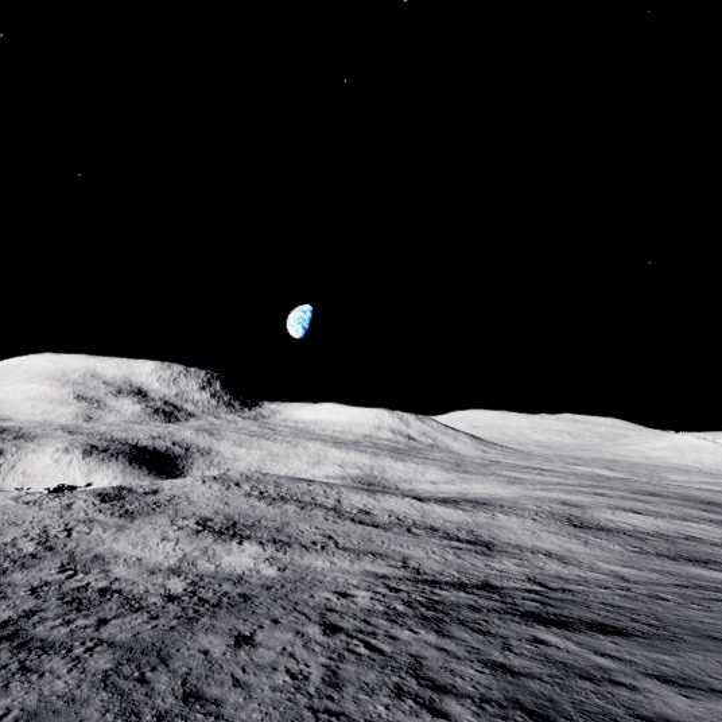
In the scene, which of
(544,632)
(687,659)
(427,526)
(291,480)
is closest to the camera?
(687,659)

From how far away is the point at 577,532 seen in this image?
159 feet

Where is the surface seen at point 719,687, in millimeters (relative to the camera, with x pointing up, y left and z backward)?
(-7773, -8474, -11104)

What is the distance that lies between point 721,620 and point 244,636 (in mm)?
18806

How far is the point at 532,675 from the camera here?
11115 millimetres

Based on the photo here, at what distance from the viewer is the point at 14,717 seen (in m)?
7.51

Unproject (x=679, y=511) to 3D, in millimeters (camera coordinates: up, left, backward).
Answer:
(-25377, -53188, -76486)

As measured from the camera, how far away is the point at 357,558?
2853 cm

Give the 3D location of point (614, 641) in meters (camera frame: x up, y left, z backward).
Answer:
(-8.79, -7.86, -14.36)

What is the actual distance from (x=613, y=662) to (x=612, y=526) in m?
51.0

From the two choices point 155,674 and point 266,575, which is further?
point 266,575

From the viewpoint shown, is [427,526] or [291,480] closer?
[427,526]

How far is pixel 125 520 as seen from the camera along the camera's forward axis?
34893 millimetres

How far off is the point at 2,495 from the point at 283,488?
3022 centimetres

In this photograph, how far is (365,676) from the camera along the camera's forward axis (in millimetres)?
10333

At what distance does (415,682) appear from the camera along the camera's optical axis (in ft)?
33.5

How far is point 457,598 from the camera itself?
19.8 metres

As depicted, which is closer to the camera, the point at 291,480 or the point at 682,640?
the point at 682,640

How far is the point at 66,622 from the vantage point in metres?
13.4

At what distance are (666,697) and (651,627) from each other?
770cm

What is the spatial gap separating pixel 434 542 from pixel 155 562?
21554mm

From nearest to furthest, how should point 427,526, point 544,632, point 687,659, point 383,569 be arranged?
1. point 687,659
2. point 544,632
3. point 383,569
4. point 427,526

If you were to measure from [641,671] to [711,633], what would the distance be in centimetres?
687
